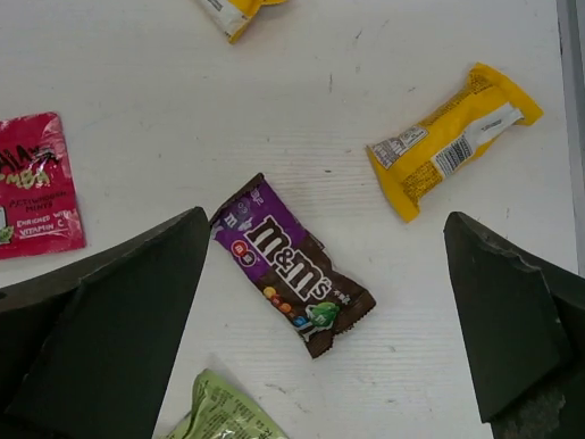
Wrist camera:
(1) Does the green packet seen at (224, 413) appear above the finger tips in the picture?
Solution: No
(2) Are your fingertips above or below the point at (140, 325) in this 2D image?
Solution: Above
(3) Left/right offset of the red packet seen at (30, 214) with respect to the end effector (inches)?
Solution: Left 8.6 inches
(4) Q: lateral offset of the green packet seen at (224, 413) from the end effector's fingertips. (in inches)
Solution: Left 3.0 inches
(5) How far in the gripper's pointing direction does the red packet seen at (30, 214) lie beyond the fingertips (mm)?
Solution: 92 millimeters
